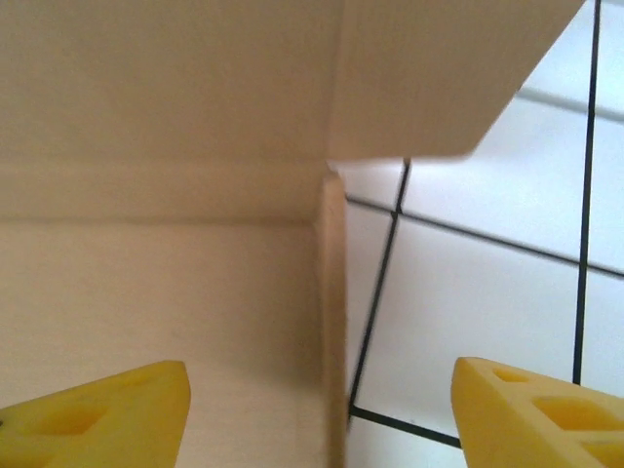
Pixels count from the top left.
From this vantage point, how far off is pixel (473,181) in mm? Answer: Estimated at 212 mm.
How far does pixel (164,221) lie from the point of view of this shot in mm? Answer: I'd estimate 200 mm.
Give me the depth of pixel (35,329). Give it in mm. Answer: Close to 180 mm.
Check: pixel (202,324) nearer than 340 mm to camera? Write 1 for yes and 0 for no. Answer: 1
